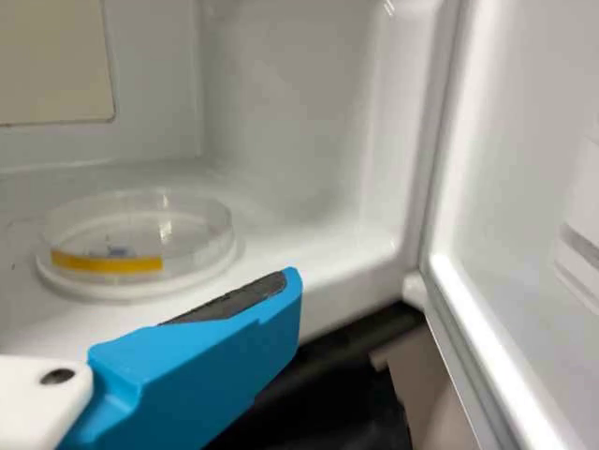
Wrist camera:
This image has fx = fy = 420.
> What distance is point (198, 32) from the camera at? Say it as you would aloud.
Thirty-six centimetres
